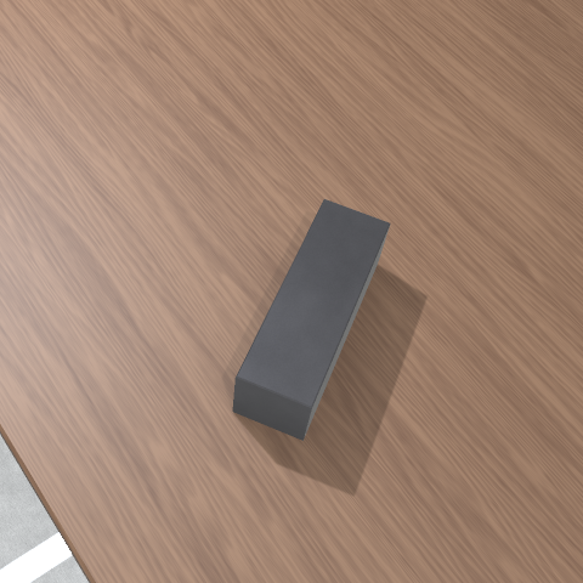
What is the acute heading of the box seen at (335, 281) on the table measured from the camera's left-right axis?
68°.
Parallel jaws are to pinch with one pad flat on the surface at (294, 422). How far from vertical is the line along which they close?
90°.
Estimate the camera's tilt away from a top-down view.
34°.
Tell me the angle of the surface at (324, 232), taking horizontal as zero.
0°.
